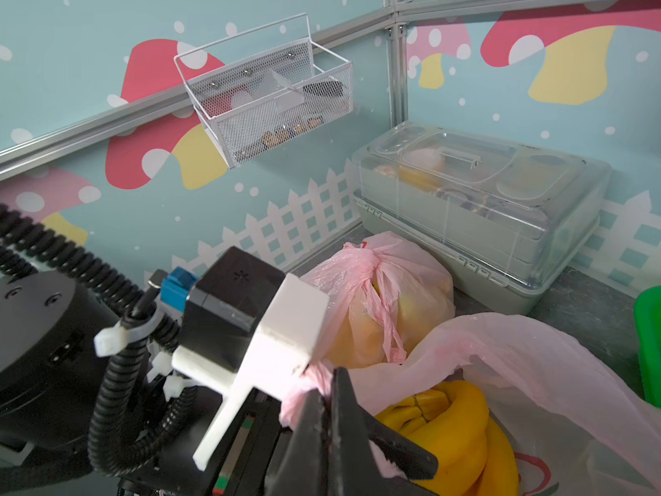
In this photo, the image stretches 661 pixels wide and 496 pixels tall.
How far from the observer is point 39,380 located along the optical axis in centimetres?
11.9

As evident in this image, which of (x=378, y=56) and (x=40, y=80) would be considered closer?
(x=40, y=80)

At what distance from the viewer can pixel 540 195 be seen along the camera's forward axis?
1.311 feet

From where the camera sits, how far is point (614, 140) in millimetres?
449

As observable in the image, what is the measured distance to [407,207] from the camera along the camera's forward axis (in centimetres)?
55.1

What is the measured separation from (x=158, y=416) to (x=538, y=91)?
2.223 ft

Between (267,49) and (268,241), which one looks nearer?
(267,49)

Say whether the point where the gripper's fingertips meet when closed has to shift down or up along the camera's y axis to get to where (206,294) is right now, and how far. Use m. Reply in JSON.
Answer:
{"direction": "up", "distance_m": 0.032}

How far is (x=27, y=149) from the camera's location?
0.381m

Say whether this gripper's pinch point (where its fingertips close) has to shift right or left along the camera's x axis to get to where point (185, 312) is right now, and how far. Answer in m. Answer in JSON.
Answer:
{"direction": "left", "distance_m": 0.054}

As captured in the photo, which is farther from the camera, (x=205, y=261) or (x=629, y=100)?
(x=205, y=261)

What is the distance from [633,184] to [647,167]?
0.031 m

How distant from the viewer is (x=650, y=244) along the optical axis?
1.565ft

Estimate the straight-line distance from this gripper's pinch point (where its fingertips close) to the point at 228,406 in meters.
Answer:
0.047

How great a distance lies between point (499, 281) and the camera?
0.444 metres

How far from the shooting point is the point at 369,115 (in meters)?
0.727

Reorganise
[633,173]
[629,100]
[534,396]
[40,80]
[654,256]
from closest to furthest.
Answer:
[534,396] < [40,80] < [629,100] < [633,173] < [654,256]

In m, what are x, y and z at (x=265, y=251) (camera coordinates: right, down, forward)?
(-0.172, 0.007, 0.728)

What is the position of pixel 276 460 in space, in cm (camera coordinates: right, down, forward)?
(-2.5, 9.1, 13.0)

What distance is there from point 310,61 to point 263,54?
97 mm

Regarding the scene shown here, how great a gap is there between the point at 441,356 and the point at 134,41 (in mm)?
573

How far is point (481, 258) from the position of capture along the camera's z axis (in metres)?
0.464

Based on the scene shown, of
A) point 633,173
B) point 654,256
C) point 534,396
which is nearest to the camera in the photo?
point 534,396

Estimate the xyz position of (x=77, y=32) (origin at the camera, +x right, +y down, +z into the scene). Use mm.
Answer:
(-355, -281, 374)

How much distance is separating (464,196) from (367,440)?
1.475 feet

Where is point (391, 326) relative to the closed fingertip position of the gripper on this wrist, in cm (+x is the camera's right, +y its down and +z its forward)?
(7.8, 4.5, 26.1)

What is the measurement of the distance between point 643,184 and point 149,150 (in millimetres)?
823
